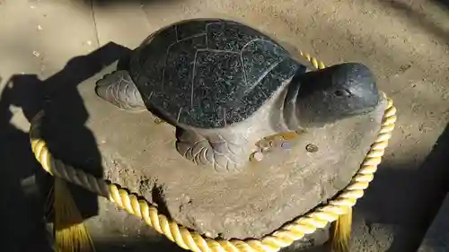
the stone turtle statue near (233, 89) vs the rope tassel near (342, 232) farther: The rope tassel
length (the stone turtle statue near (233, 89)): 49.4 centimeters
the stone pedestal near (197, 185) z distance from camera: 162.9 centimeters
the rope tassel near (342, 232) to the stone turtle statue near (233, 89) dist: 45.0 centimeters
